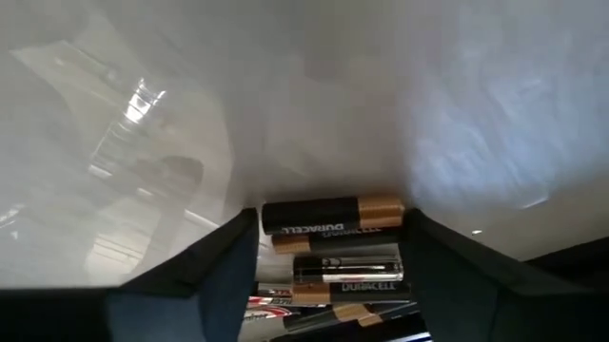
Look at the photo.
Query: How much up-down offset separates the black-and-copper battery at pixel (332, 216) from the TCP's approach line in the tool frame, in m?
Result: Up 0.010 m.
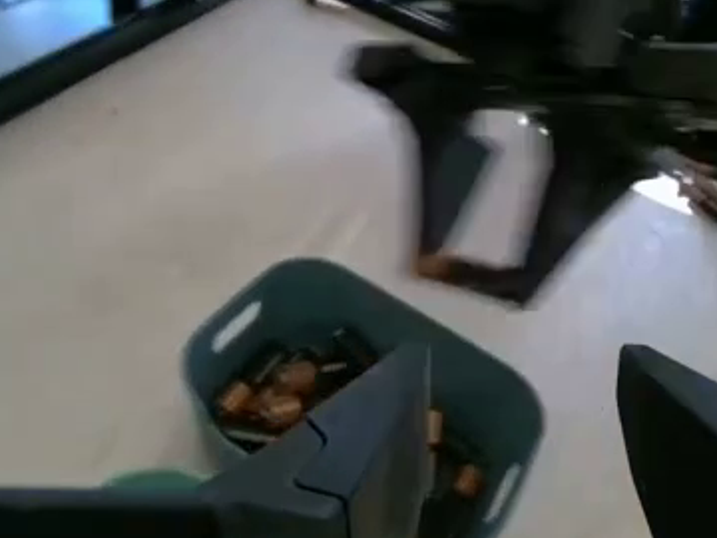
Query: How much up-down offset separates the grey-blue tray at pixel (486, 399) from the TCP's approach line in the tool frame, in m?
Result: Down 0.121 m.
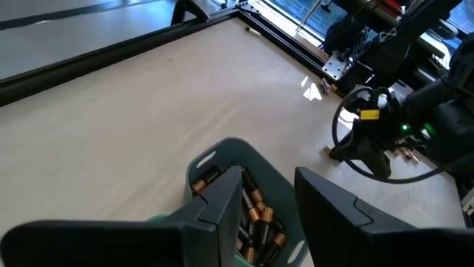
Query: How much up-down offset separates the grey-blue tray at pixel (255, 222) from the TCP's approach line in the tool frame, in m?
Result: Down 0.146 m.
